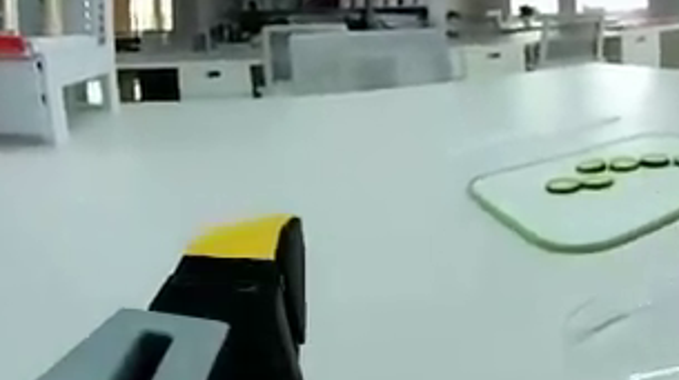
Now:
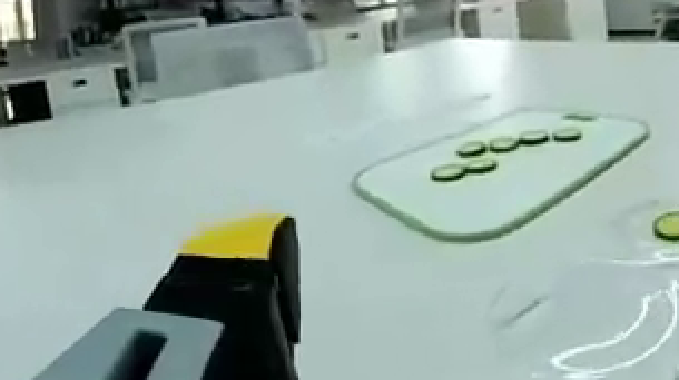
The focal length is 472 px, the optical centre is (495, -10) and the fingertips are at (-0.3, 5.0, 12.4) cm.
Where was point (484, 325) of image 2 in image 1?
[561, 335]
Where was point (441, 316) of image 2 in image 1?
[526, 320]
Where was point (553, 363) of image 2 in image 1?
out of view
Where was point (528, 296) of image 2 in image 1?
[610, 311]
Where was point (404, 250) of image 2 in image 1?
[508, 255]
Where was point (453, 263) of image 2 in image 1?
[550, 271]
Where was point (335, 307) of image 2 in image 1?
[423, 306]
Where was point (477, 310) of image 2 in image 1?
[557, 319]
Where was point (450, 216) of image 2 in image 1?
[559, 227]
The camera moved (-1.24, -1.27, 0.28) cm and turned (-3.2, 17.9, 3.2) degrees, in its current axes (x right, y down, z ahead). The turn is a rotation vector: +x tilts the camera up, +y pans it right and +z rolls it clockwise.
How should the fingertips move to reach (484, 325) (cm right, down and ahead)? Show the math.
Match in image 1: (561, 335)
Lens distortion: too large to triangulate
Estimated depth: about 21.5 cm
Right of the camera: about -0.6 cm
Down from the camera: about 18.8 cm
From the fingertips = (right, down, depth) - fingertips = (-0.6, 18.8, 21.5) - (-0.3, 5.0, 12.4) = (-0.3, 13.8, 9.1) cm
Between the fingers? no
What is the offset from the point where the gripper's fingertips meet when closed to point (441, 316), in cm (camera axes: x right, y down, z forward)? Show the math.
Match in image 1: (526, 320)
Lens distortion: too large to triangulate
Estimated depth: about 22.6 cm
Right of the camera: about -3.1 cm
Down from the camera: about 19.1 cm
From the fingertips = (right, down, depth) - fingertips = (-3.1, 19.1, 22.6) - (-0.3, 5.0, 12.4) = (-2.8, 14.1, 10.2) cm
Between the fingers? no
